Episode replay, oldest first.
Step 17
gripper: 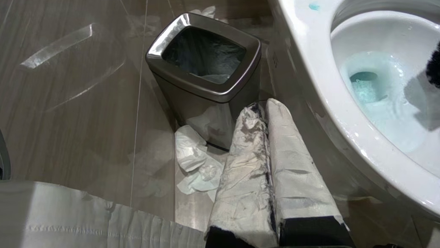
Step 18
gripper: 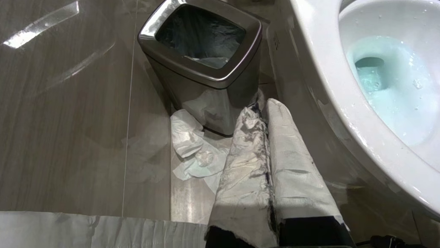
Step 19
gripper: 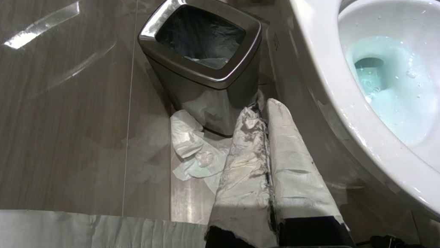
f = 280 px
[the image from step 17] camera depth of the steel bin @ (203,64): 75 cm
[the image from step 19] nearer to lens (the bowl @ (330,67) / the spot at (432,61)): the bowl @ (330,67)
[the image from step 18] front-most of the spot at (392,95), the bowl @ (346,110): the bowl @ (346,110)
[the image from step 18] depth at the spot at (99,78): 41 cm
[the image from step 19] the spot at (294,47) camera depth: 42 cm
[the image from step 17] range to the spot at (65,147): 32 cm
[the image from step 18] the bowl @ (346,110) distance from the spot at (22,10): 37 cm
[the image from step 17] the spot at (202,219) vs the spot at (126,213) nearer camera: the spot at (126,213)
